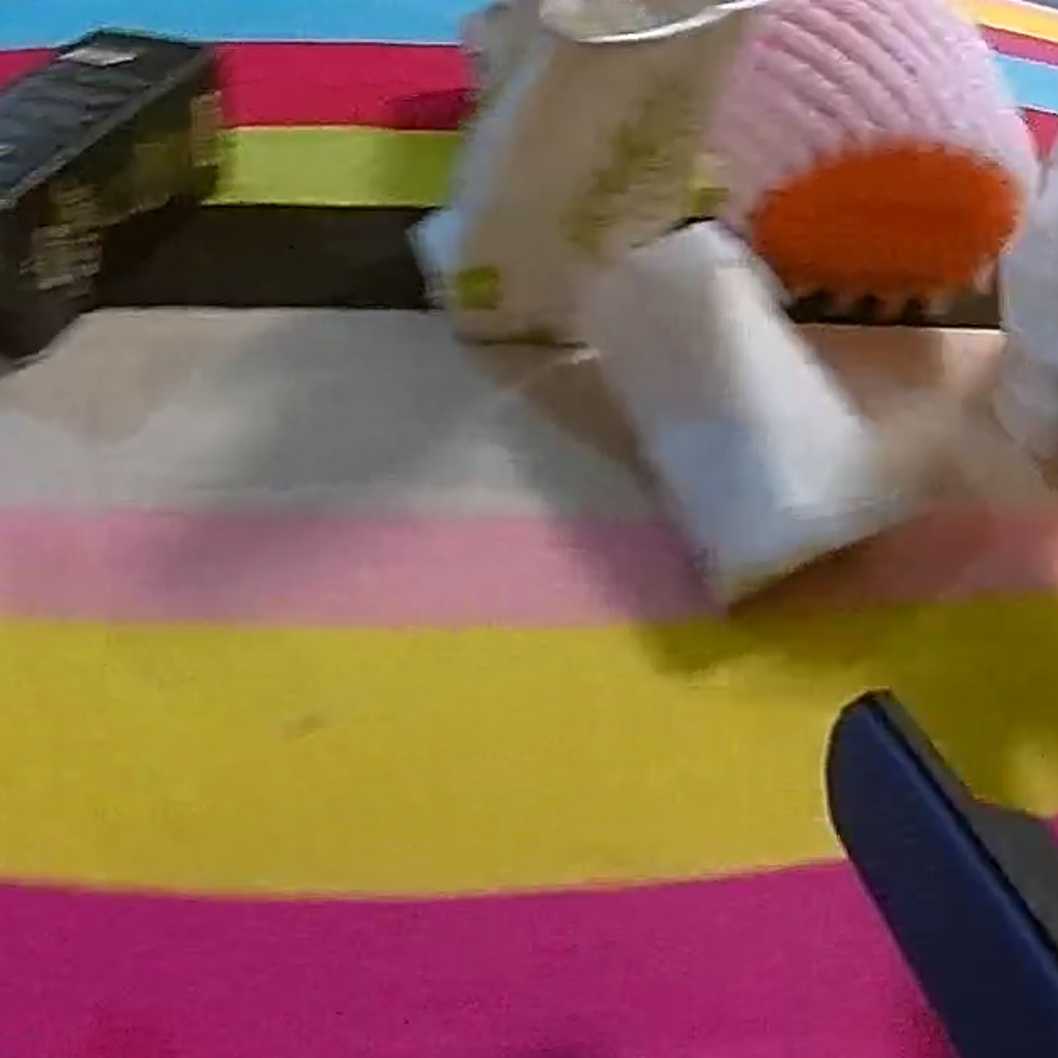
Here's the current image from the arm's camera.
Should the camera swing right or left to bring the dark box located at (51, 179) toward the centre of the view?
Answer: left
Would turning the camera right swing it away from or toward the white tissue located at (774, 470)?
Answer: toward
